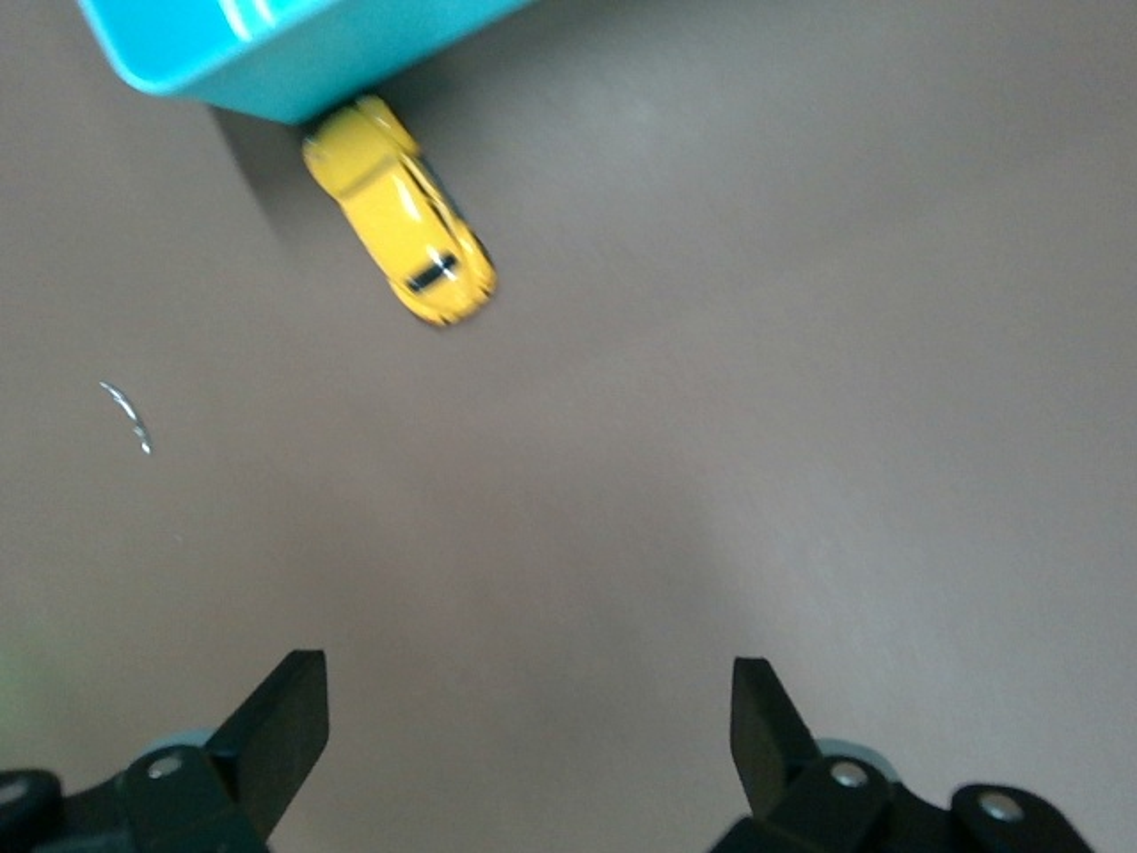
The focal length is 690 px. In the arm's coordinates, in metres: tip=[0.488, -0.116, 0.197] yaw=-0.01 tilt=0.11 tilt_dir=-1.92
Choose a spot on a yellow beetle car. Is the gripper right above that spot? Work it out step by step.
Yellow beetle car: pixel (361, 155)
Spot straight below the gripper: (568, 479)
Gap right in the image ~ -0.089 m
Gap up in the image ~ 0.159 m
Image right, in the arm's axes = (cos(yaw), sin(yaw)) = (cos(-0.01), sin(-0.01)) = (1.000, -0.010)
Image up, in the arm's axes = (-sin(yaw), cos(yaw)) = (0.010, 1.000)
Move = gap right * image right + gap up * image up = -0.089 * (1.000, -0.010) + 0.159 * (0.010, 1.000) = (-0.087, 0.160) m
New position = tip + move = (0.488, -0.116) + (-0.087, 0.160) = (0.401, 0.044) m
Distance to move = sqrt((-0.087)**2 + 0.160**2) = 0.182 m
Lined up (within 0.02 m)? 0.182 >= 0.02, so no
